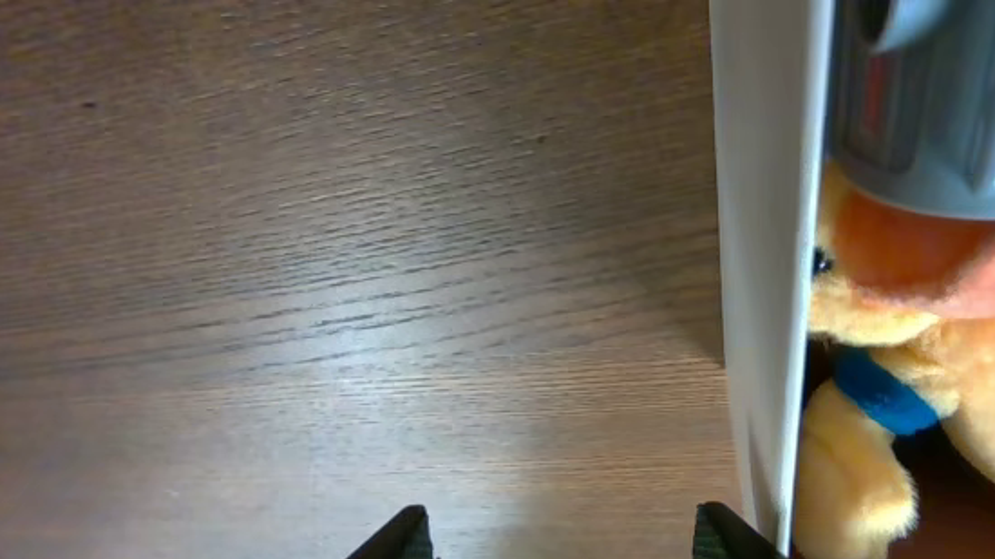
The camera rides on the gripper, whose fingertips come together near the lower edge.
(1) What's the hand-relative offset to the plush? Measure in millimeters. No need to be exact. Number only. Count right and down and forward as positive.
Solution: [53, -39, 12]
